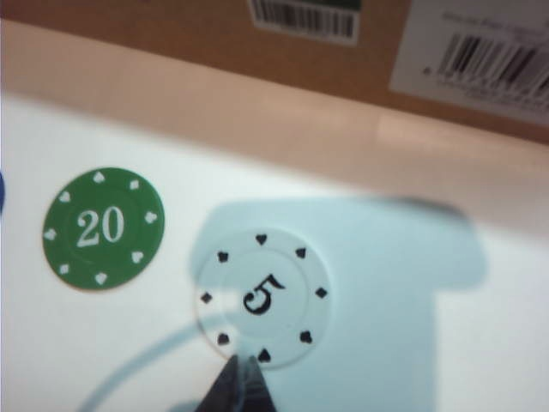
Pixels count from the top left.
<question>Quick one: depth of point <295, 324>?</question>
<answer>Roughly 10.9 centimetres</answer>
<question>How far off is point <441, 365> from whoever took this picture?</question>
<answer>Roughly 10.2 centimetres</answer>
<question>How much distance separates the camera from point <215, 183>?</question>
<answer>Roughly 12.2 centimetres</answer>
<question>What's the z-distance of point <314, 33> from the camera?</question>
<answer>Roughly 10.5 centimetres</answer>
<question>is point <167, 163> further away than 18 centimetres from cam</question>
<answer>No</answer>
